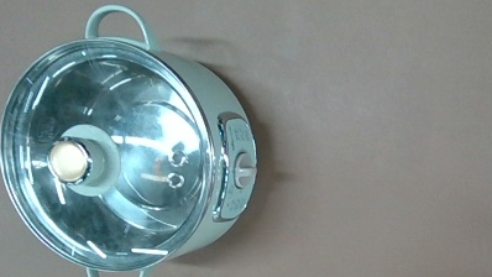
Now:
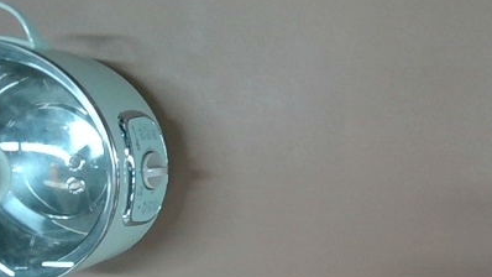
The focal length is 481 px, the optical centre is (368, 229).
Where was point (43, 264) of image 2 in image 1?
[136, 251]
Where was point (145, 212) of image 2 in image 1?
[232, 209]
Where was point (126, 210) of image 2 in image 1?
[217, 207]
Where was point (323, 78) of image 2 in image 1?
[411, 90]
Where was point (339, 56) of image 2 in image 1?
[429, 69]
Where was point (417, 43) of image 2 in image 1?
out of view
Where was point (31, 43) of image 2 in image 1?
[147, 45]
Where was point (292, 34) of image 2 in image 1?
[385, 45]
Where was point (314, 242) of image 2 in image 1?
[388, 252]
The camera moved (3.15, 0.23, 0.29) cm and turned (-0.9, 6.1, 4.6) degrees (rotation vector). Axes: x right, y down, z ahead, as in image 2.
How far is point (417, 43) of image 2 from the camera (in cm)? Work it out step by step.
In image 1: out of view, so can't triangulate
Depth by eye ≈ 56.7 cm
